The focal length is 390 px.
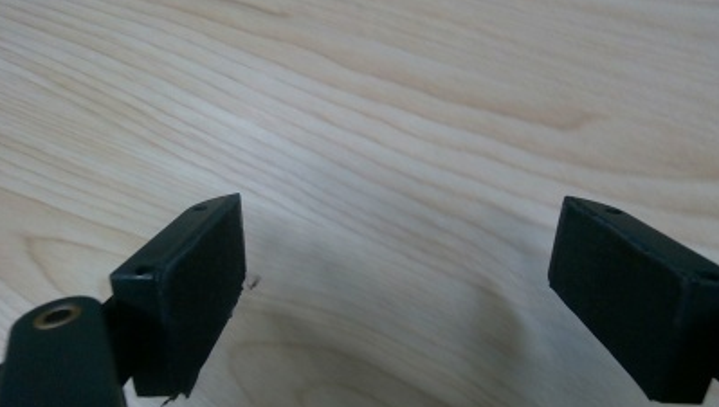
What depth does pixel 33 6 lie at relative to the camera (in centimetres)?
17.7

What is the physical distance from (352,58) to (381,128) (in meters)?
0.038

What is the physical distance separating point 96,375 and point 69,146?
0.408 feet

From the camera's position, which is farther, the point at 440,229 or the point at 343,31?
the point at 343,31

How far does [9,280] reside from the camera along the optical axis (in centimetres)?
11.9

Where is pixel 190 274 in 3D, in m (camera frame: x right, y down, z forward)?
(-0.030, 0.013, 0.070)

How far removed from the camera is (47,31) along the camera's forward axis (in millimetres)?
169

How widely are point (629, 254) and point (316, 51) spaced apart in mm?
136

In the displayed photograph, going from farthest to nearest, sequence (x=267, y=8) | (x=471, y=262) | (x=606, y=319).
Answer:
(x=267, y=8), (x=471, y=262), (x=606, y=319)

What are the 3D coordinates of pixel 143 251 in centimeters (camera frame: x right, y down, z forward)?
(-3.8, 0.8, 6.8)

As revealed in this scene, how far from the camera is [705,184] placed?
0.136 metres

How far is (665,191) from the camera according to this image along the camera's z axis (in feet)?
0.442

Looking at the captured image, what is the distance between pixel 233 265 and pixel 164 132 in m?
0.082

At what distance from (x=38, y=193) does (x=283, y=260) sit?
0.089 meters

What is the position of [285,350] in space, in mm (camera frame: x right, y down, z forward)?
(-21, 41, 111)

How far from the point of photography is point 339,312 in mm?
116

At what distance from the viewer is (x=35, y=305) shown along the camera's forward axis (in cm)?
11.6

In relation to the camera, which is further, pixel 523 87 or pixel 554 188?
pixel 523 87

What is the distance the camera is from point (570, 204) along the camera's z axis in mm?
88

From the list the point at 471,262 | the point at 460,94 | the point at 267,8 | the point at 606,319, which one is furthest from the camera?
the point at 267,8

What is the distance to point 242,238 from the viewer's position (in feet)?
0.304

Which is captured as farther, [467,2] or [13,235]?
[467,2]

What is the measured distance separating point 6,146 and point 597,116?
22.0 centimetres
